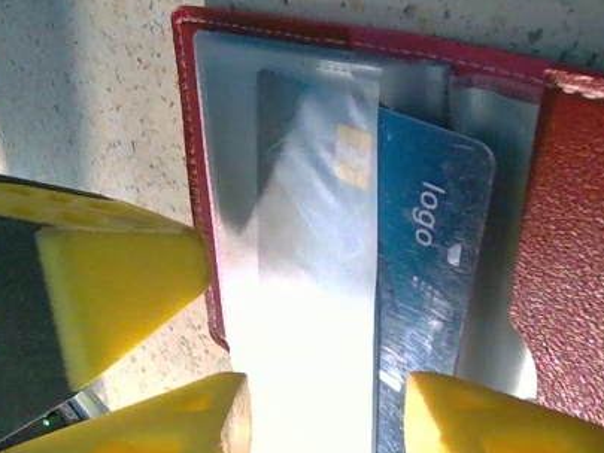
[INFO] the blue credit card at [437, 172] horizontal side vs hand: right
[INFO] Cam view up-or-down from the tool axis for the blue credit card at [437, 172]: up
